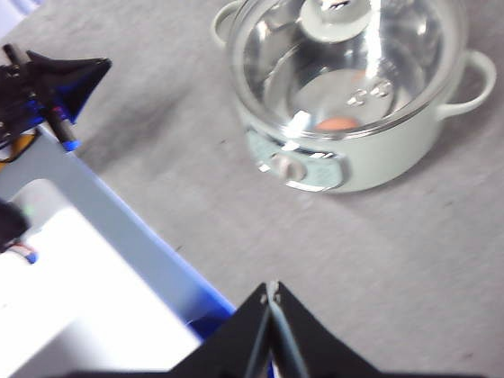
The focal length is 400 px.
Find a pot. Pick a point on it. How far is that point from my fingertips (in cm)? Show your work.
Where the fingertips would meet: at (271, 292), depth ≈ 13.4 cm
Pot: at (382, 166), depth ≈ 42.7 cm
Forward = object depth - fingertip depth = 42.7 - 13.4 = 29.3 cm
Right of the fingertips ≈ 11.6 cm
Down from the fingertips ≈ -7.7 cm
Distance = sqrt(forward^2 + right^2 + down^2) = sqrt(29.3^2 + 11.6^2 + (-7.7)^2) = 32.4 cm
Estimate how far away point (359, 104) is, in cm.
51.4
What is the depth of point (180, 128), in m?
0.584
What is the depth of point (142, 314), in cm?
48.5
